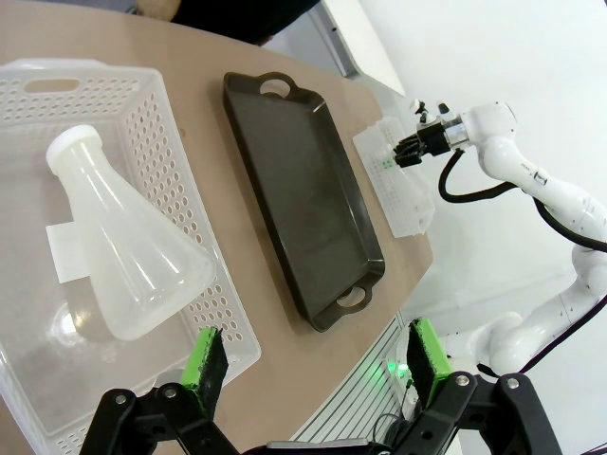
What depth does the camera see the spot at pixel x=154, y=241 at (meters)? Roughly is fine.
Maybe 0.24 m.

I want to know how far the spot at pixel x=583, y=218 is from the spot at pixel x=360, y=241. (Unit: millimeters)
That's roughly 498 mm.

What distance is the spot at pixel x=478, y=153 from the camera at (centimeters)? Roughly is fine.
About 71 cm from the camera.

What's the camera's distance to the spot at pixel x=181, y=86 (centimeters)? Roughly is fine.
The spot at pixel x=181, y=86 sits about 40 cm away.

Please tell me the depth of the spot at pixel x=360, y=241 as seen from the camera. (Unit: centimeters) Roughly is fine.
Estimated at 66 cm.

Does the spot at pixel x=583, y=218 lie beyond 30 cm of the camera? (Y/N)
Y

